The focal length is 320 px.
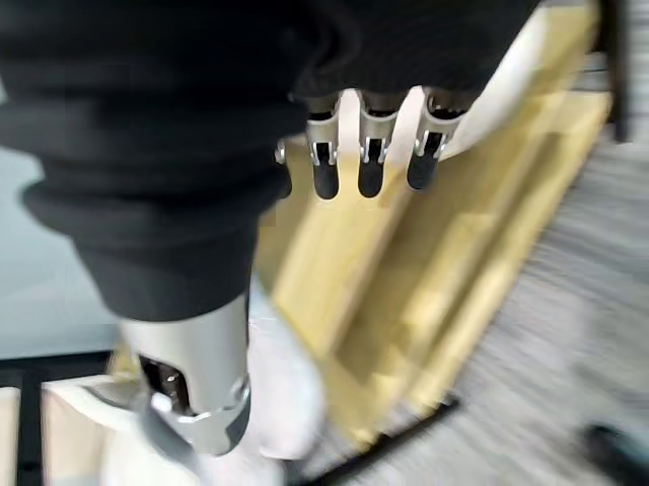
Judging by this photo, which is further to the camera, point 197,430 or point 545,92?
point 545,92

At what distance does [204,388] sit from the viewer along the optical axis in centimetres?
6.9

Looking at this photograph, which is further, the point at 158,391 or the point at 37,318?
the point at 37,318

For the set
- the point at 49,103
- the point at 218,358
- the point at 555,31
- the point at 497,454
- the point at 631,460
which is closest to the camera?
the point at 49,103

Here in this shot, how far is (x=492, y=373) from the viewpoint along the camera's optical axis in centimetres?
54.8

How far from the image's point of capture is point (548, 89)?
11.48 inches

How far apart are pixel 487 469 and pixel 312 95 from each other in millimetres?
670

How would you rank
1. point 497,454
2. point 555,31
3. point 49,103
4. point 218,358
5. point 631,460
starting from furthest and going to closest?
1. point 497,454
2. point 631,460
3. point 555,31
4. point 218,358
5. point 49,103

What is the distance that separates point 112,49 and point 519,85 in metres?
0.312

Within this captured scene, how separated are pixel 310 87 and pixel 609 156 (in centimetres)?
62.5

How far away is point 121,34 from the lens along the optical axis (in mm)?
36

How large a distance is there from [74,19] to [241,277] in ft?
0.142

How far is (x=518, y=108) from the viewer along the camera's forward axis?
0.974 feet

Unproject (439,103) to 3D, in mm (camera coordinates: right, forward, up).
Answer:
(43, 104, 51)

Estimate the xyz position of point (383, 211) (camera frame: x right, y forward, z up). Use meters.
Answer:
(0.057, 0.241, 0.036)

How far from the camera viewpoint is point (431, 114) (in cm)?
11.7

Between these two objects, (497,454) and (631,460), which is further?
(497,454)

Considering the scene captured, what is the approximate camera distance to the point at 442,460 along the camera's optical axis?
0.578m

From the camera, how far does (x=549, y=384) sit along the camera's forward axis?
493 mm

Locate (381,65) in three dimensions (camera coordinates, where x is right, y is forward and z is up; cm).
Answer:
(1.5, 6.5, 4.0)

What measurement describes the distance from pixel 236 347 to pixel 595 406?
1.984 feet

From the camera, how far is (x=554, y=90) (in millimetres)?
288

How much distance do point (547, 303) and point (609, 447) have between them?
0.210 m
